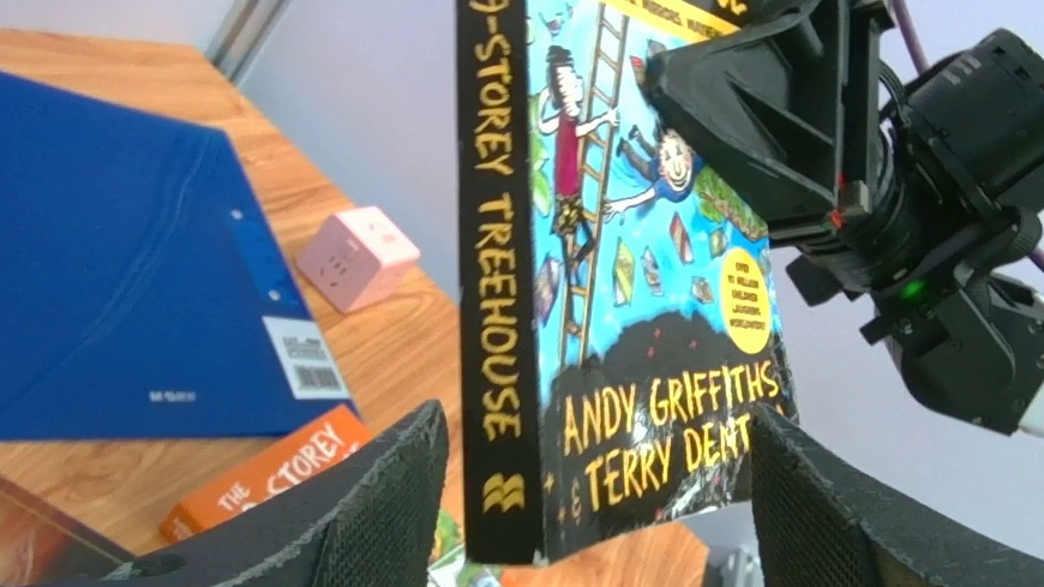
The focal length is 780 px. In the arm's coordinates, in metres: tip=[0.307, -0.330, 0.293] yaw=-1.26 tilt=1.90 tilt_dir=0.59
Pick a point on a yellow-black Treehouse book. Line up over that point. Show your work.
Yellow-black Treehouse book: pixel (622, 353)
Going straight down, the gripper lands at: (573, 448)
Offset right in the image ≈ 0.003 m
Offset up in the image ≈ 0.026 m
Image right, in the arm's axes = (cos(yaw), sin(yaw)) = (cos(-1.26), sin(-1.26)) = (0.306, -0.952)
Image up, in the arm's axes = (-sin(yaw), cos(yaw)) = (0.952, 0.306)
Move = offset right * image right + offset up * image up = 0.003 * (0.306, -0.952) + 0.026 * (0.952, 0.306) = (0.026, 0.005) m
New position = tip + move = (0.307, -0.330) + (0.026, 0.005) = (0.333, -0.325) m
Length of the move = sqrt(0.026^2 + 0.005^2) = 0.026 m
Already lined up (within 0.02 m)? 0.026 >= 0.02, so no
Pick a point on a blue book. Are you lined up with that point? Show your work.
Blue book: pixel (100, 317)
Going straight down, the gripper lands at: (573, 448)
Offset right in the image ≈ -0.156 m
Offset up in the image ≈ 0.274 m
Image right, in the arm's axes = (cos(yaw), sin(yaw)) = (cos(-1.26), sin(-1.26)) = (0.306, -0.952)
Image up, in the arm's axes = (-sin(yaw), cos(yaw)) = (0.952, 0.306)
Move = offset right * image right + offset up * image up = -0.156 * (0.306, -0.952) + 0.274 * (0.952, 0.306) = (0.213, 0.232) m
New position = tip + move = (0.307, -0.330) + (0.213, 0.232) = (0.520, -0.098) m
Length of the move = sqrt(0.213^2 + 0.232^2) = 0.315 m
Lined up (within 0.02 m)? 0.315 >= 0.02, so no
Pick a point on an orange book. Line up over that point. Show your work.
Orange book: pixel (334, 435)
Going straight down, the gripper lands at: (573, 448)
Offset right in the image ≈ -0.010 m
Offset up in the image ≈ 0.269 m
Image right, in the arm's axes = (cos(yaw), sin(yaw)) = (cos(-1.26), sin(-1.26)) = (0.306, -0.952)
Image up, in the arm's axes = (-sin(yaw), cos(yaw)) = (0.952, 0.306)
Move = offset right * image right + offset up * image up = -0.010 * (0.306, -0.952) + 0.269 * (0.952, 0.306) = (0.253, 0.092) m
New position = tip + move = (0.307, -0.330) + (0.253, 0.092) = (0.560, -0.238) m
Length of the move = sqrt(0.253^2 + 0.092^2) = 0.269 m
Already lined up (within 0.02 m)? 0.269 >= 0.02, so no
